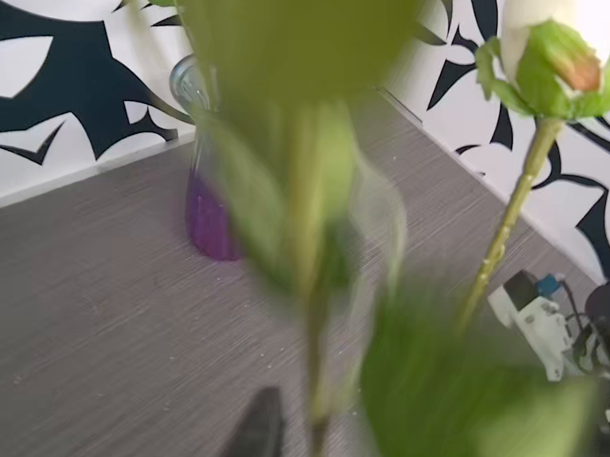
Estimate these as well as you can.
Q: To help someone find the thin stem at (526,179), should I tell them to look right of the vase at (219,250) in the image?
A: yes
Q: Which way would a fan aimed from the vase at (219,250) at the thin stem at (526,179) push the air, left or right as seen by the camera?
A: right
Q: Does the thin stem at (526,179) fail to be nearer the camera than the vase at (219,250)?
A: no
